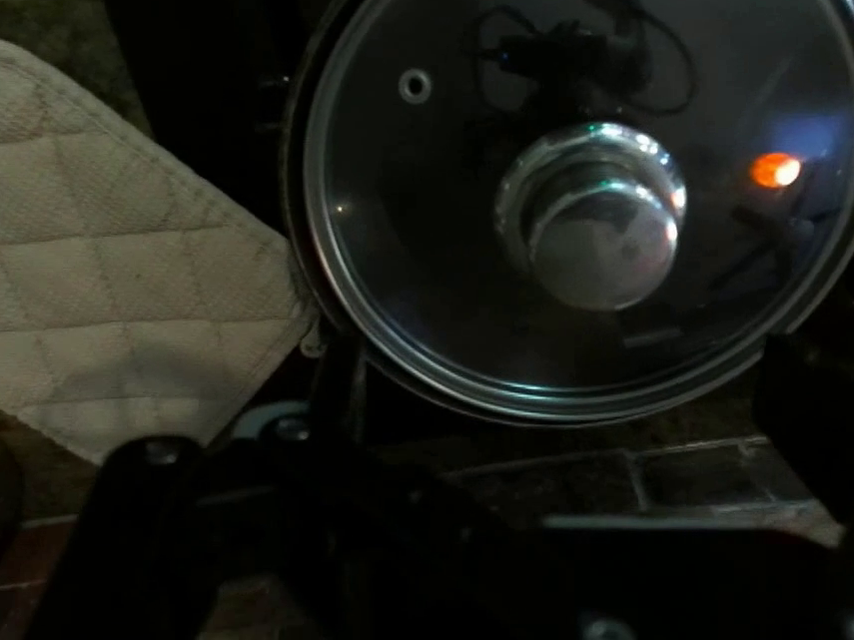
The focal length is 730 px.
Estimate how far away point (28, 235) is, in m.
0.357
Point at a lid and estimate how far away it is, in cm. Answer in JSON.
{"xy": [594, 129], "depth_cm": 22.0}
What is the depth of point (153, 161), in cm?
33.4
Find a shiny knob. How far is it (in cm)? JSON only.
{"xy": [589, 202], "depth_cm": 19.9}
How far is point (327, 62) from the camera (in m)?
0.220
